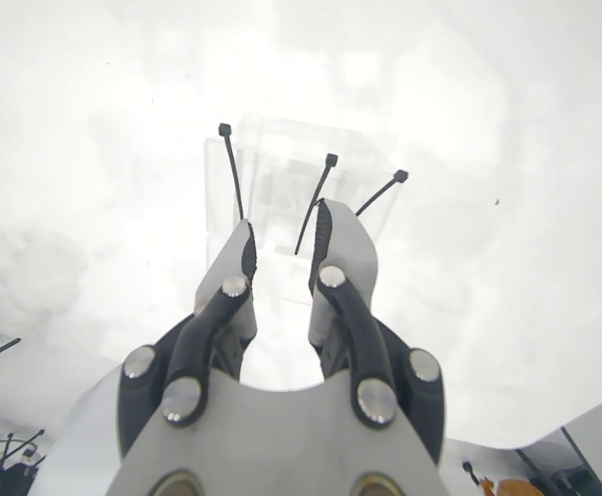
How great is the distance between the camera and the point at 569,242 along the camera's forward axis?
0.16 meters

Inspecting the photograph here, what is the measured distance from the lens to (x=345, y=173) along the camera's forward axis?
154 mm

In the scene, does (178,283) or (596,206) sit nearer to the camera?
(596,206)

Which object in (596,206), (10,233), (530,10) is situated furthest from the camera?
(10,233)

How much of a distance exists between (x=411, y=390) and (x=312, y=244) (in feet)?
0.42

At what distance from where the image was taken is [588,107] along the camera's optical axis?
11.8cm

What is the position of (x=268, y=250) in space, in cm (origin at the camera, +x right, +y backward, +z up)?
(-2.5, -19.8, 0.0)

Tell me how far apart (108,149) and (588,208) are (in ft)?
1.00

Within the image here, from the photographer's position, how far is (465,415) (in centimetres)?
29.0

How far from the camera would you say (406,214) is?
165 millimetres

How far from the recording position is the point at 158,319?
0.896 feet

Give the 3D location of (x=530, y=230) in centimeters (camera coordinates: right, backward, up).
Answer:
(14.7, -15.9, 1.2)

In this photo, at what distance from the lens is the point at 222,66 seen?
124 mm

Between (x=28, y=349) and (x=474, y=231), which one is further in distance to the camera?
(x=28, y=349)

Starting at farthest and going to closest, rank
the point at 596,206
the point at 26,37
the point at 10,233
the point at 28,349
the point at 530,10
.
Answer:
the point at 28,349 → the point at 10,233 → the point at 596,206 → the point at 26,37 → the point at 530,10

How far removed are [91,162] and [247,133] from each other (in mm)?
117

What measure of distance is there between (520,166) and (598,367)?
0.690 ft

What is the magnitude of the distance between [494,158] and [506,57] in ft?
0.17

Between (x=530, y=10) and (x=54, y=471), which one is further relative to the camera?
(x=54, y=471)

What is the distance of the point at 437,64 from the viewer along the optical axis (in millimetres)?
114

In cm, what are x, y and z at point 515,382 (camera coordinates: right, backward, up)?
(19.9, -24.7, -12.3)

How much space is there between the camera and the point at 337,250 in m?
0.10

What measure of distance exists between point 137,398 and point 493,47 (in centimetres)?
19.1
